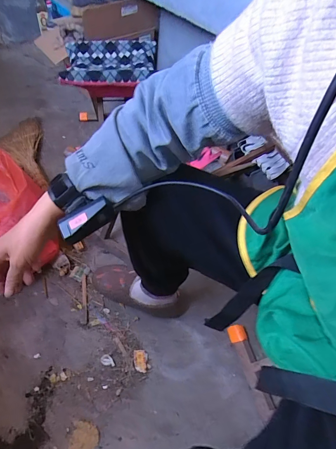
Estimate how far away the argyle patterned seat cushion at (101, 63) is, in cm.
98.0
